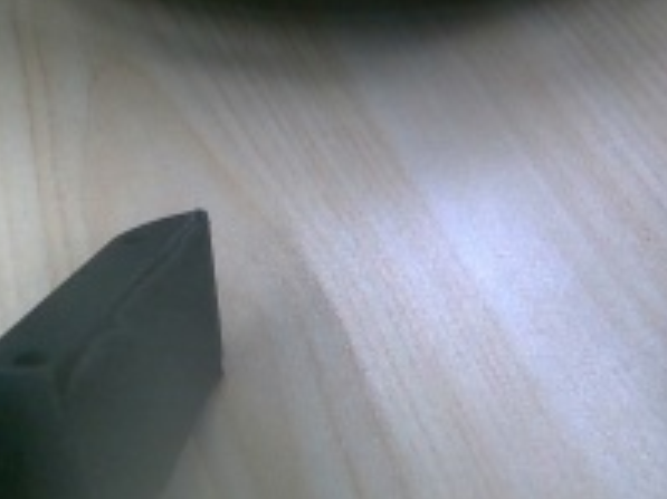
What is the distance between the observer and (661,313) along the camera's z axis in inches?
3.95

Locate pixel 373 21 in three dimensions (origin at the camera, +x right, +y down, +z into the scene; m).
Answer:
(0.008, -0.042, 0.132)

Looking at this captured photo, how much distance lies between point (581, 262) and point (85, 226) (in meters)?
0.08

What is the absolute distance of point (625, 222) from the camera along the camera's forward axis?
0.11 meters

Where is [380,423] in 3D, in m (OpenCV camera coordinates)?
(0.007, 0.023, 0.099)

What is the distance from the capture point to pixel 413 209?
113 mm

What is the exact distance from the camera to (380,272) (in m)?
0.11

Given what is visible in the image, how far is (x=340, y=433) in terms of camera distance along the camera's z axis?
0.327ft

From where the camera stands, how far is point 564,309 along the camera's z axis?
10.3 cm

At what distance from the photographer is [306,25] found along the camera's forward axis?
0.437 ft

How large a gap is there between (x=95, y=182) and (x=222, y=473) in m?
0.05

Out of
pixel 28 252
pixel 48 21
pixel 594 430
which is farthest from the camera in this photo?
pixel 48 21

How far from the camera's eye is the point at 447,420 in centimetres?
9.8

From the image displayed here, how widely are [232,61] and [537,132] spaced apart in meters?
0.06

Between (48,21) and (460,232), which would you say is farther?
(48,21)

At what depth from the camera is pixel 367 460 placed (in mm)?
98

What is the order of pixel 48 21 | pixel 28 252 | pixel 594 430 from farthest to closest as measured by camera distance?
pixel 48 21 > pixel 28 252 > pixel 594 430

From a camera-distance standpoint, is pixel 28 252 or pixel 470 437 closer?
pixel 470 437

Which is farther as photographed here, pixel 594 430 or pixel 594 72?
pixel 594 72

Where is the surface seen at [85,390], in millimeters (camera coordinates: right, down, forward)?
(-20, 12, 65)

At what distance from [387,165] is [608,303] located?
41 mm

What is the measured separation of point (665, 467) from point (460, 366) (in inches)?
1.17
